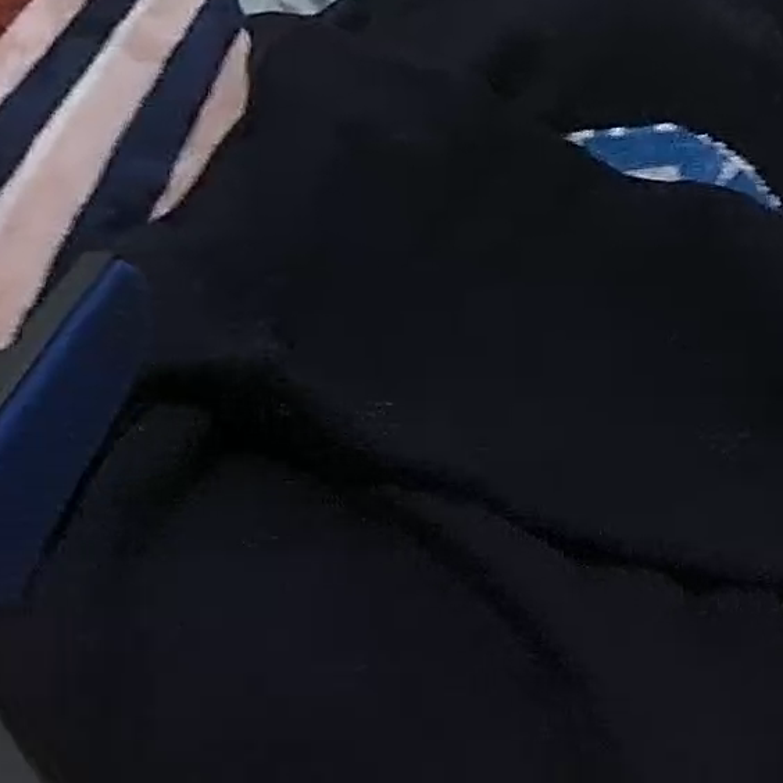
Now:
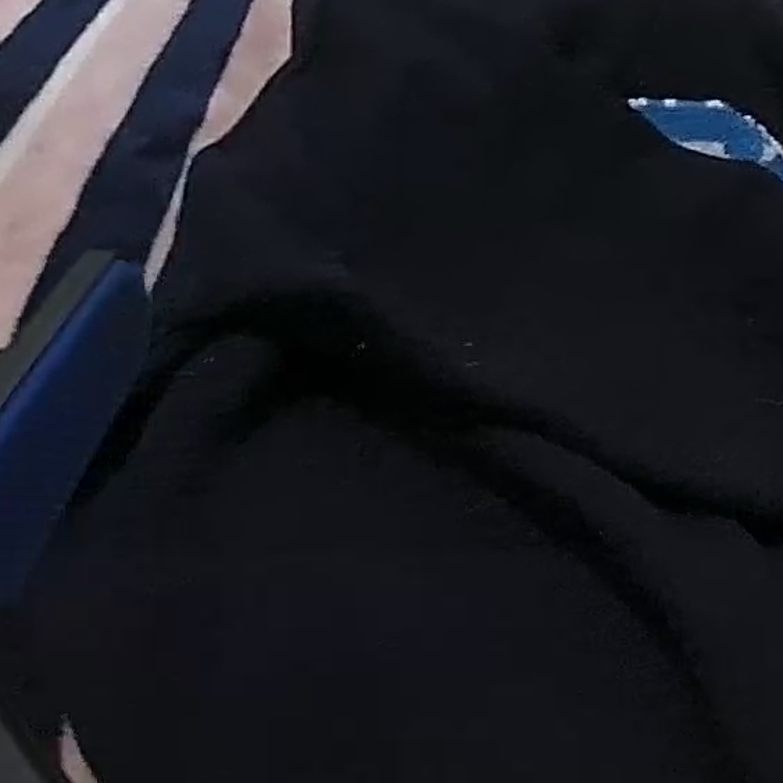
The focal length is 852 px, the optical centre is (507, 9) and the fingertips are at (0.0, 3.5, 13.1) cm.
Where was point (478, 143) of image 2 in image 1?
[414, 196]
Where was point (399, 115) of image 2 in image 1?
[334, 176]
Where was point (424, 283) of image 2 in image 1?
[352, 345]
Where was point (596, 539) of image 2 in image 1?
[511, 593]
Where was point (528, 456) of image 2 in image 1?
[442, 514]
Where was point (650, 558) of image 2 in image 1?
[565, 613]
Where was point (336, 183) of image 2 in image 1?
[271, 250]
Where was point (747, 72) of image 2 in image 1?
[706, 88]
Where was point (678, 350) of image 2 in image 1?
[617, 392]
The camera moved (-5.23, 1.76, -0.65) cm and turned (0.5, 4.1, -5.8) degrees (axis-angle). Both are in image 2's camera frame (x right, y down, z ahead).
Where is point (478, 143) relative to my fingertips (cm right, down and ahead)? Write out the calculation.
In image 1: (414, 196)
Lens distortion: small
Corrected for the turn = (414, 196) rotated by (-0.5, -4.1, 5.8) degrees = (332, 192)
Disparity in x = 332 − 478 = -146 px
Pixels from centre = 332 − 507 = -175 px
Depth = (focal length × move right − pixels from centre × move ahead) / disparity = (852 × (-5.23) − (-175) × (-0.65)) / (-146) = (-4455.96 − 113.75) / (-146) = -4569.71 / (-146) = 31.3 cm
Right of the camera = (x − centre x) × depth / focal length = (478 − 507) × 31.3 / 852 = -1.1 cm
Down from the camera = (y − centre y) × depth / focal length = (143 − 9) × 31.3 / 852 = 4.9 cm
From the fingertips = (right, down, depth) − fingertips = (-1.1, 4.9, 31.3) − (0.0, 3.5, 13.1) = (-1.1, 1.4, 18.2) cm
Is that point where the fingertips would close? no
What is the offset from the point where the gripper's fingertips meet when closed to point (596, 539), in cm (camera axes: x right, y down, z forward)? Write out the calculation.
In image 1: (511, 593)
Lens distortion: too large to triangulate
Depth ≈ 19.9 cm
Right of the camera ≈ 2.4 cm
Down from the camera ≈ 14.5 cm
From the fingertips = (right, down, depth) − fingertips = (2.4, 14.5, 19.9) − (0.0, 3.5, 13.1) = (2.4, 11.0, 6.8) cm
Is that point where the fingertips would close? no
